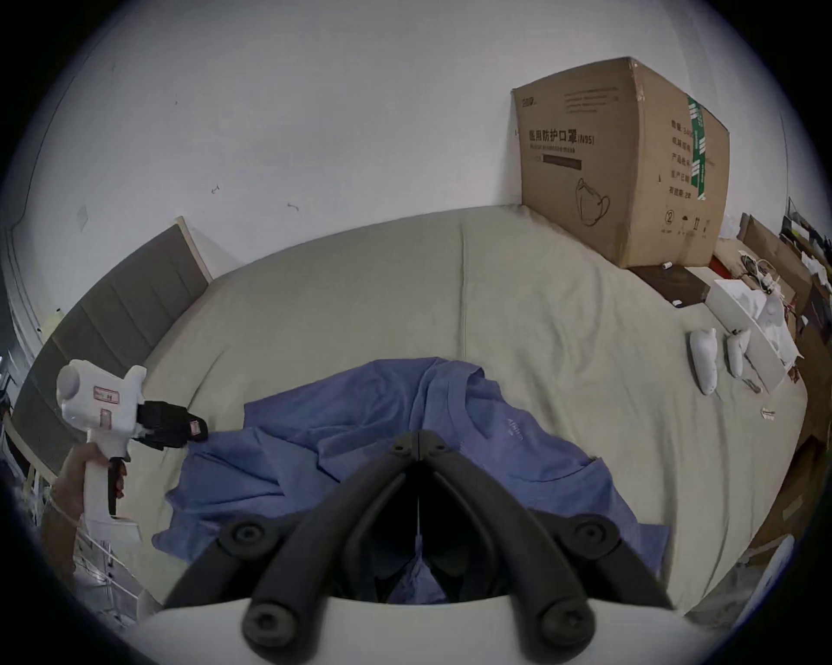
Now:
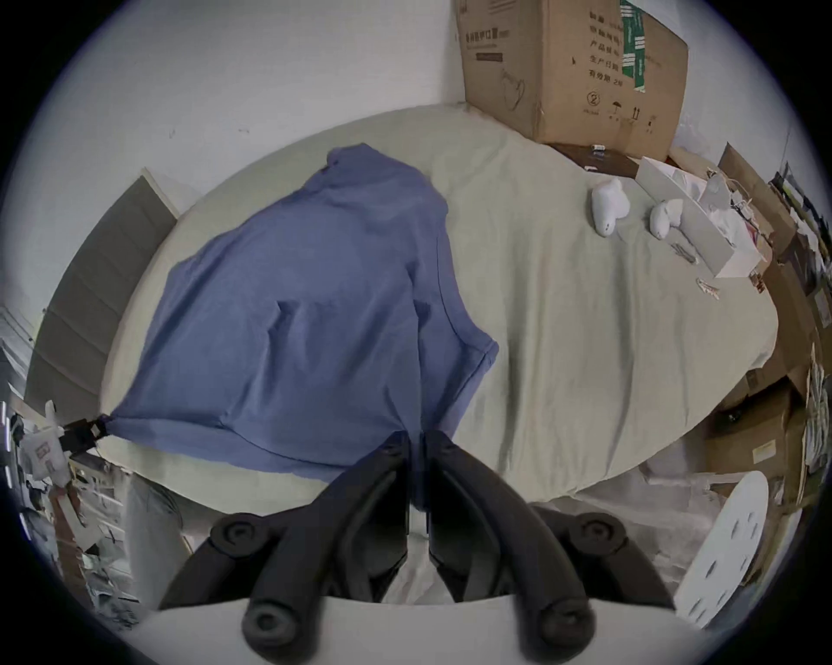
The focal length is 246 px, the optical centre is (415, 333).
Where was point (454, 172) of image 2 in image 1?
[575, 324]
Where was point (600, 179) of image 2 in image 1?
[687, 316]
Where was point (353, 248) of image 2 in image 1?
[525, 463]
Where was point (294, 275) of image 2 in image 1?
hidden
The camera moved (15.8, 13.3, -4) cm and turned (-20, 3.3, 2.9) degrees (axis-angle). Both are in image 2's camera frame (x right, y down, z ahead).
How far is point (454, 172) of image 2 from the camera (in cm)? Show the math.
In image 1: (575, 324)
Lens distortion: too large to triangulate
Estimated depth: about 35.3 cm
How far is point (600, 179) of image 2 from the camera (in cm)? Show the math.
In image 1: (687, 316)
Lens distortion: too large to triangulate
Estimated depth: about 31.3 cm
